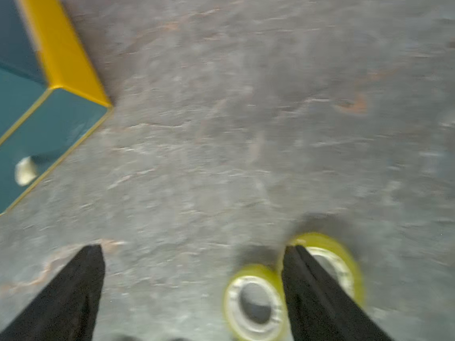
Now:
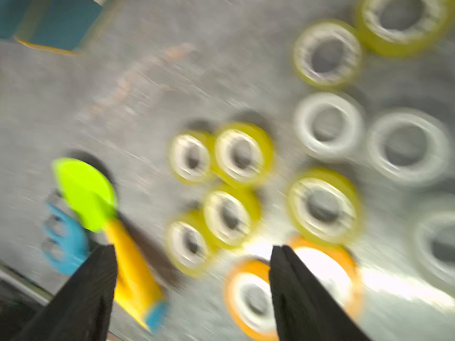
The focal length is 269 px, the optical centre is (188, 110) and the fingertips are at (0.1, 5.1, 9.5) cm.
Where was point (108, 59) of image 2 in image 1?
[34, 233]
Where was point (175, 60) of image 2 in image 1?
[107, 255]
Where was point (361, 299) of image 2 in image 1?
out of view
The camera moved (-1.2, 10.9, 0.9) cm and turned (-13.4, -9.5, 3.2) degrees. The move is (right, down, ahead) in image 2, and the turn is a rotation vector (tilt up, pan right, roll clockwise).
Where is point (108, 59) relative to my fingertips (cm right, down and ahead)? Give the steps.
Match in image 1: (34, 233)
Lens distortion: small, but non-square pixels can throw off triangulation
Estimated depth: about 30.9 cm
Right of the camera: about -9.2 cm
Down from the camera: about -5.5 cm
Offset = (right, down, depth) - fingertips = (-9.2, -5.5, 30.9) - (0.1, 5.1, 9.5) = (-9.3, -10.6, 21.4) cm
If I closed now, would that point be between the fingertips? no
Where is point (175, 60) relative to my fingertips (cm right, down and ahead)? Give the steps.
Match in image 1: (107, 255)
Lens distortion: small, but non-square pixels can throw off triangulation
Estimated depth: about 26.0 cm
Right of the camera: about -1.3 cm
Down from the camera: about -4.5 cm
Offset = (right, down, depth) - fingertips = (-1.3, -4.5, 26.0) - (0.1, 5.1, 9.5) = (-1.4, -9.6, 16.5) cm
If I closed now, would that point be between the fingertips? no
